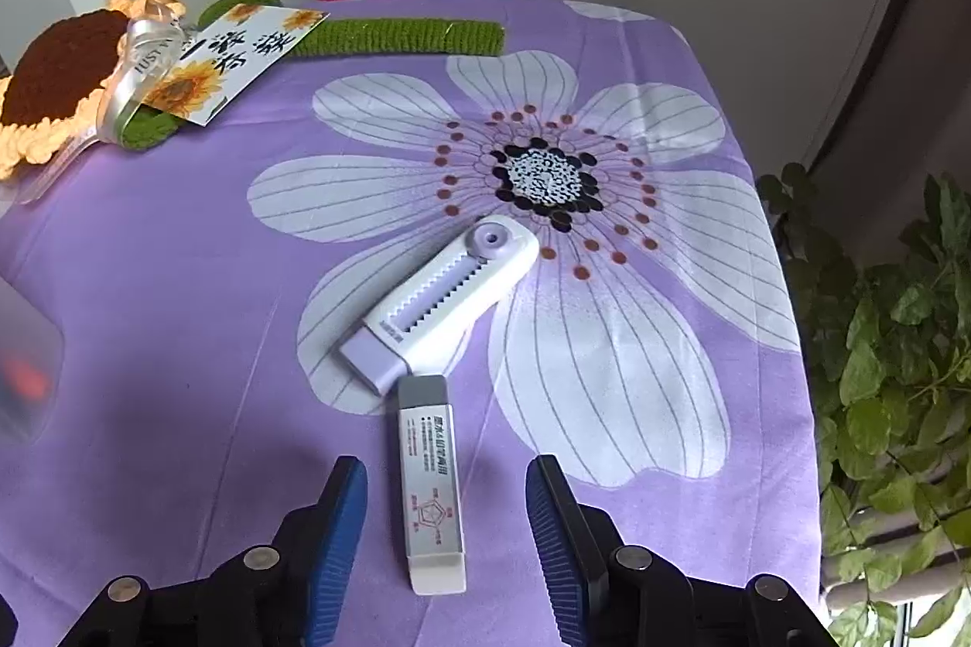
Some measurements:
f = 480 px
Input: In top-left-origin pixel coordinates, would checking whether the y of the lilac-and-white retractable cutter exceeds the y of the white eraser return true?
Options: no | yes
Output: no
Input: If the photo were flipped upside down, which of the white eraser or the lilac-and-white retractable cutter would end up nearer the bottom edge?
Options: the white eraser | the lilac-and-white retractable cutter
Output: the lilac-and-white retractable cutter
